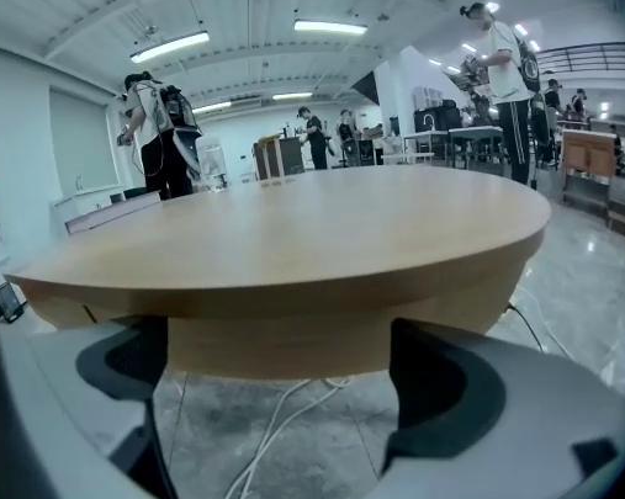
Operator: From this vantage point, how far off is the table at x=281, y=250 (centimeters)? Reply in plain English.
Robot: The camera sees the table at x=281, y=250 at a depth of 7.2cm.
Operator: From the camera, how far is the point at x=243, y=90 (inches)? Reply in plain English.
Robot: In camera coordinates, the point at x=243, y=90 has a depth of 136.1in.
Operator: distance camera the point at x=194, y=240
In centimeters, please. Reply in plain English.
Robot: From the lens, the point at x=194, y=240 is about 9.2cm away.
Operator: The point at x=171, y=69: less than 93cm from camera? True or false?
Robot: False
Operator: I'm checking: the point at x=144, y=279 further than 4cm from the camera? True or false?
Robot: True
